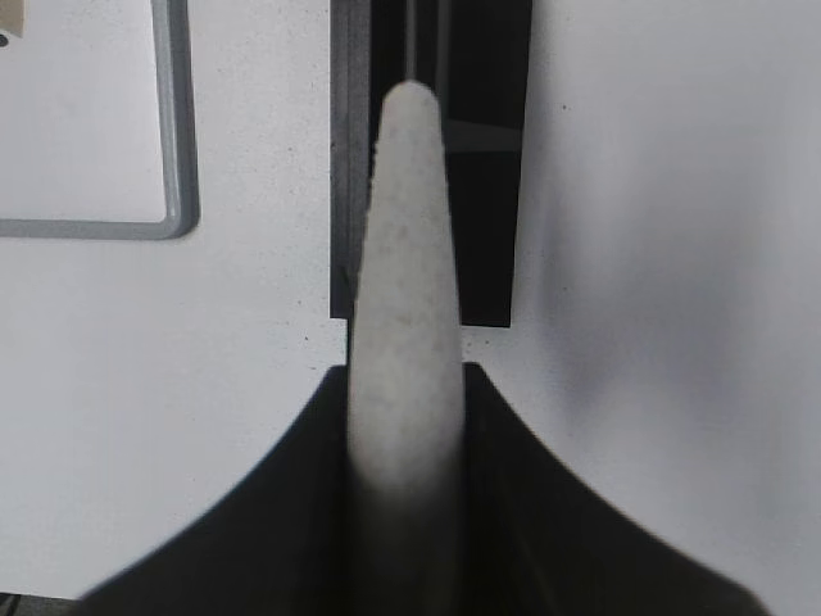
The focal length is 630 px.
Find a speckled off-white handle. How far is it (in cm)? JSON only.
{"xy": [406, 420], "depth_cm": 8.9}
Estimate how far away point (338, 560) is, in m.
0.09
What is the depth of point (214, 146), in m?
0.27
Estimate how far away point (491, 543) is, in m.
0.07
